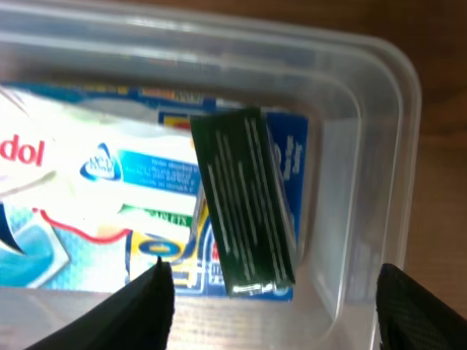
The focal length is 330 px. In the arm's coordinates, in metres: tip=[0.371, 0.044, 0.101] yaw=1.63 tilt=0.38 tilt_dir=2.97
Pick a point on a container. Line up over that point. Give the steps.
Container: at (30, 37)
Where the gripper would land: (262, 228)
Offset right in the picture: about -0.130 m
Offset up in the picture: about 0.105 m
Picture right, in the arm's axes = (cos(yaw), sin(yaw)) = (cos(1.63), sin(1.63)) = (-0.059, 0.998)
Picture up, in the arm's axes = (-sin(yaw), cos(yaw)) = (-0.998, -0.059)
Move = offset right * picture right + offset up * picture up = -0.130 * (-0.059, 0.998) + 0.105 * (-0.998, -0.059) = (-0.097, -0.136) m
New position = tip + move = (0.371, 0.044) + (-0.097, -0.136) = (0.274, -0.092) m
Distance to move = sqrt((-0.097)^2 + (-0.136)^2) = 0.167 m
Already lined up (within 0.02 m)? 0.167 >= 0.02, so no
